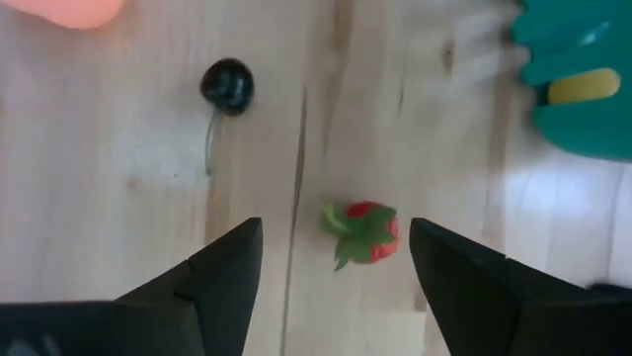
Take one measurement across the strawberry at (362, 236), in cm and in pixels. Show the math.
Real size ≈ 3.0 cm
Endpoints: (356, 203), (368, 263)
Size in the image = √((368 - 356)² + (263 - 203)²) = 61 px
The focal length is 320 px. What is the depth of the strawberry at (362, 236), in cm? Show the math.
Depth = focal length × real size / size in the image = 320 × 3.0 / 61 = 15.7 cm
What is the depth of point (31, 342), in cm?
3.4
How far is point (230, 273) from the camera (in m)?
0.074
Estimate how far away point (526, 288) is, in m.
0.061
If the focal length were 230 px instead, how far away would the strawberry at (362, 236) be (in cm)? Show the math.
Depth = focal length × real size / size in the image = 230 × 3.0 / 61 = 11.3 cm
